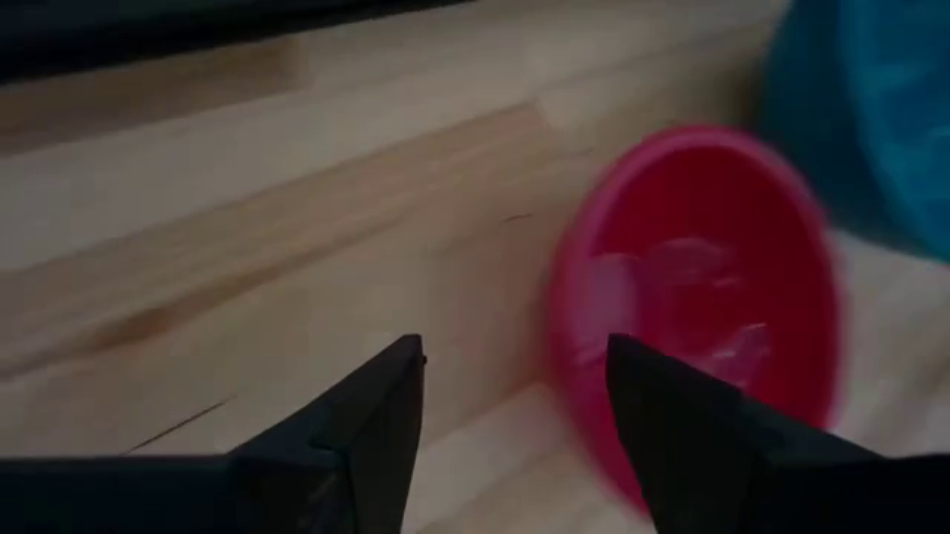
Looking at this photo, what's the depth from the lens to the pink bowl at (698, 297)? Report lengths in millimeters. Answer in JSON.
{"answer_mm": 173}
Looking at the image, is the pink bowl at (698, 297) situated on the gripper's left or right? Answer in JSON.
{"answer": "right"}
